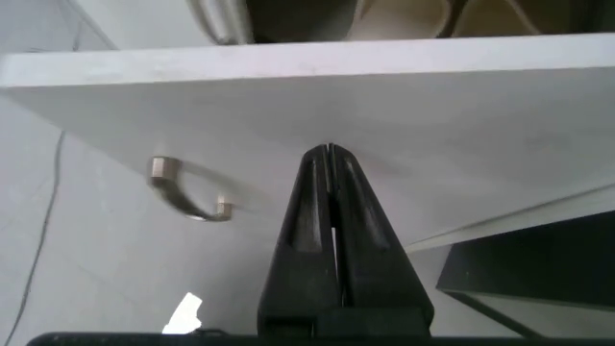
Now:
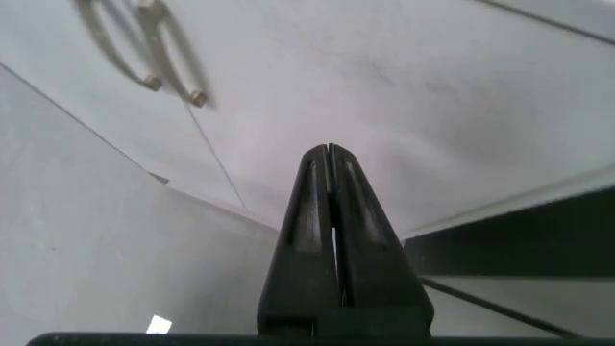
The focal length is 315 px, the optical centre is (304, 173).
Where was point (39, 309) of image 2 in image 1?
[94, 263]
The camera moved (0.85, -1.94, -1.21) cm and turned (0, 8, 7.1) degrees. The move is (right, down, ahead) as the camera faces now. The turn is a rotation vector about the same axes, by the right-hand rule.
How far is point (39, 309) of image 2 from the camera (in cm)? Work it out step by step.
Match in image 1: (94, 263)
Lens distortion: small
Corrected for the turn = (94, 263) rotated by (0, -8, -7.1) degrees = (39, 304)
Shift in y = 304 - 309 = -5 px, too small to triangulate
Depth by eye ≈ 85.3 cm
